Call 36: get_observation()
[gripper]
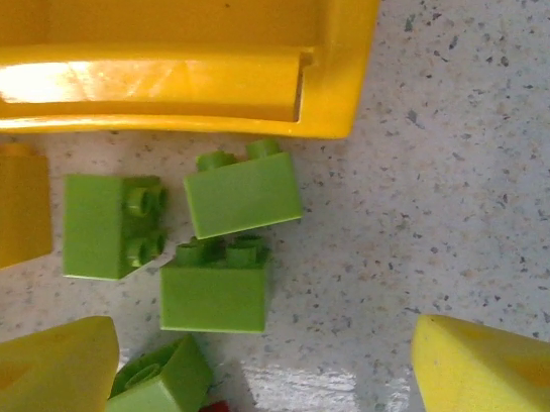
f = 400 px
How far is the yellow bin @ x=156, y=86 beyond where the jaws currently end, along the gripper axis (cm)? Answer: 4.1cm
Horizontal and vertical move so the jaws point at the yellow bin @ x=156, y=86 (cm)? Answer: 2.9cm left; 5.0cm up
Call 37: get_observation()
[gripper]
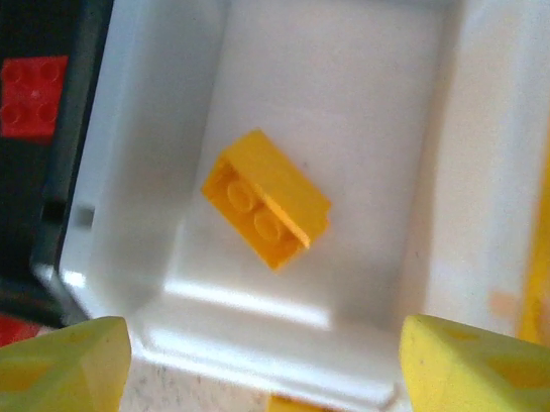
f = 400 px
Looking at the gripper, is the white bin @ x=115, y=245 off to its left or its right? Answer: left
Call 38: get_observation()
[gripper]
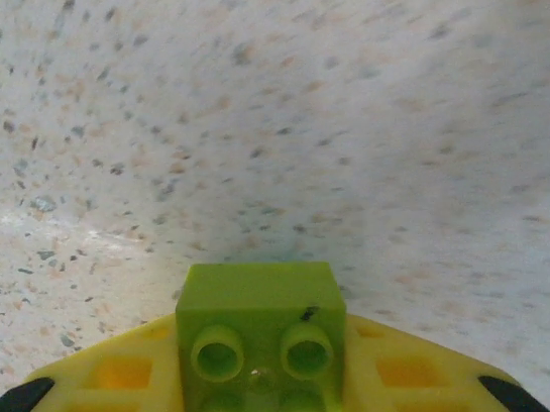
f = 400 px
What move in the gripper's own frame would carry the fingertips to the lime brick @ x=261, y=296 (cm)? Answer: 0.1cm left; 1.8cm up; 0.7cm back
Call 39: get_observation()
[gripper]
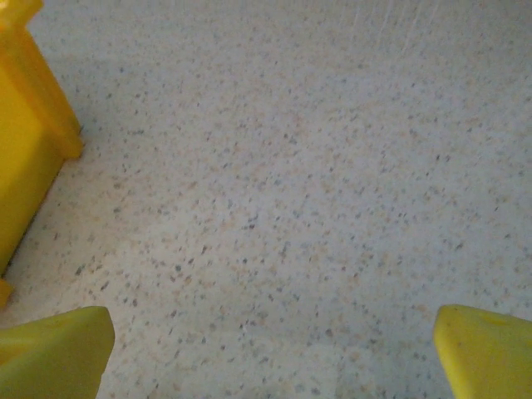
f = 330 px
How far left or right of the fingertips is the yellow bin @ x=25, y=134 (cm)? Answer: 12.0cm left
